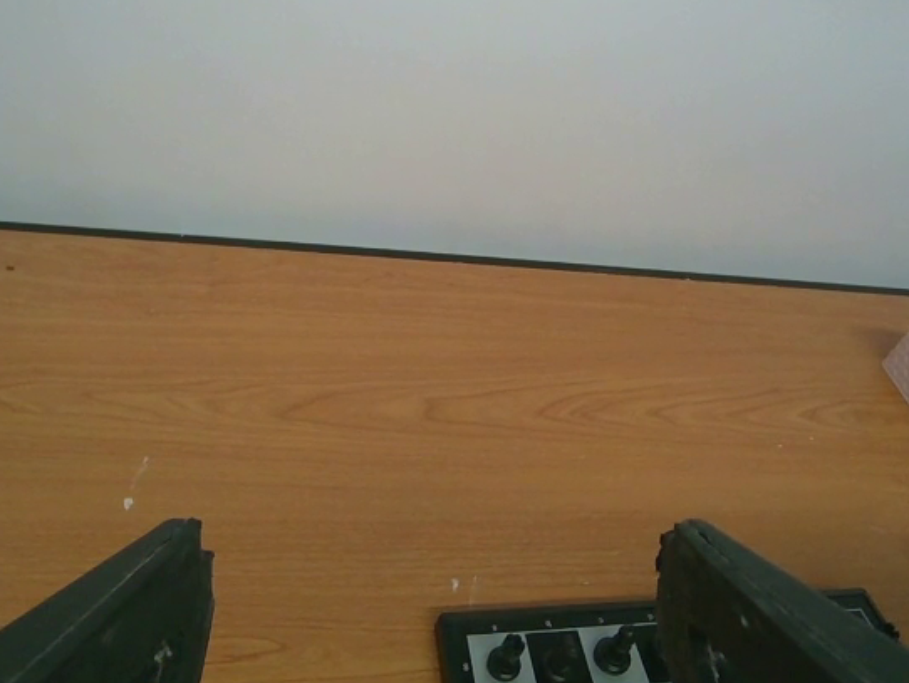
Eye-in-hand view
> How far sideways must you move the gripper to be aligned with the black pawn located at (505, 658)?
Just about 38 millimetres to the right.
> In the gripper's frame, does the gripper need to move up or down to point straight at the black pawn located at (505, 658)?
Move down.
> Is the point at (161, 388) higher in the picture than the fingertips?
Yes.
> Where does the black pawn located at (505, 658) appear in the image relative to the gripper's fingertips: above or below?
The black pawn located at (505, 658) appears below the gripper's fingertips in the image.
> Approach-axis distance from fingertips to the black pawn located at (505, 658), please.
169 millimetres ahead.
